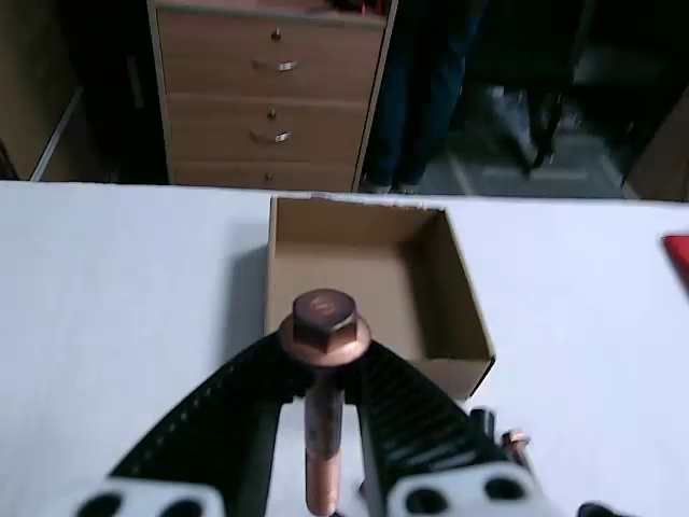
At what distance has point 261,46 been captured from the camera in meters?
1.078

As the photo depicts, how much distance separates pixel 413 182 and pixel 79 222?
1435 millimetres

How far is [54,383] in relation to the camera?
0.311 meters

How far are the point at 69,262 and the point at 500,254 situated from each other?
1.234 feet

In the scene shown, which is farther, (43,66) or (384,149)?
(384,149)

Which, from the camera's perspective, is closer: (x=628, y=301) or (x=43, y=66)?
(x=628, y=301)

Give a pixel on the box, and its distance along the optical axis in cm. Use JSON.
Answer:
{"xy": [371, 269], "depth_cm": 42.6}

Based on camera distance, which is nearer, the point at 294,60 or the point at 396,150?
the point at 294,60

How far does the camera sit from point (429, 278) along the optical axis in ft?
1.402

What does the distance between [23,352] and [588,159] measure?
2.303 meters

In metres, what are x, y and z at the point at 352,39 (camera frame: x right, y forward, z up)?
(0.016, 1.097, 0.495)

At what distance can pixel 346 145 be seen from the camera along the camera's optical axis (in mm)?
1315

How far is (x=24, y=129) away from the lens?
1062 millimetres

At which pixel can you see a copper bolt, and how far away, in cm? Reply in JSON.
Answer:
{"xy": [321, 388], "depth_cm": 11.9}

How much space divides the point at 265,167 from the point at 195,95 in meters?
0.265

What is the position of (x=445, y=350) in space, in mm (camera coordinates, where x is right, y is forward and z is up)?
(77, 375, -70)

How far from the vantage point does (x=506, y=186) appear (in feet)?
6.315

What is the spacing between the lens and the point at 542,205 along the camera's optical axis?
1.750 ft

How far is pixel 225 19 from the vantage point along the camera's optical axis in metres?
1.023

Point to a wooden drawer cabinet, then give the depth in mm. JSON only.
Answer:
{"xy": [269, 97], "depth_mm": 1173}
